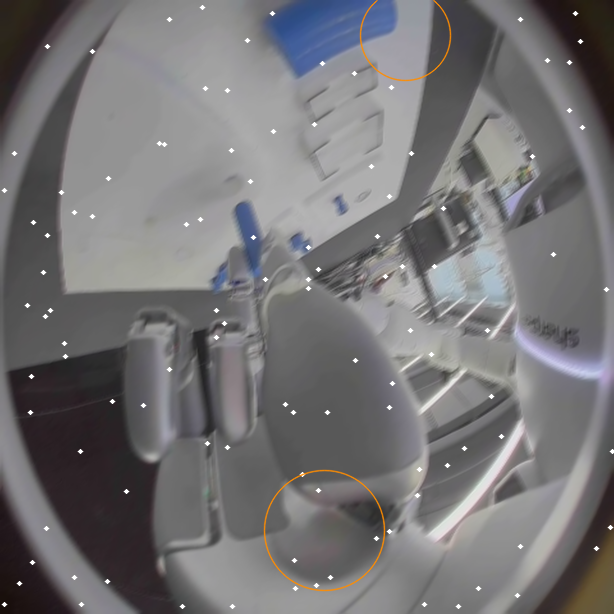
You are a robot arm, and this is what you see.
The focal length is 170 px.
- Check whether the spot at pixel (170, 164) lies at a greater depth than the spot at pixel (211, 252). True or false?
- False.
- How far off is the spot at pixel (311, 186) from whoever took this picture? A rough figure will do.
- 18 centimeters.
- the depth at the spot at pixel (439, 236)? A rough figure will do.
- 102 centimeters.
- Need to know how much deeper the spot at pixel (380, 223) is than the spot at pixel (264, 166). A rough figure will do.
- 28 centimeters.
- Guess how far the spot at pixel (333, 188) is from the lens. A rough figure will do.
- 20 centimeters.
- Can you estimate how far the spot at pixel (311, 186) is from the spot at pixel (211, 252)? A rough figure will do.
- 15 centimeters.
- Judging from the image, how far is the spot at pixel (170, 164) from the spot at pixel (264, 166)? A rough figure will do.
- 8 centimeters.
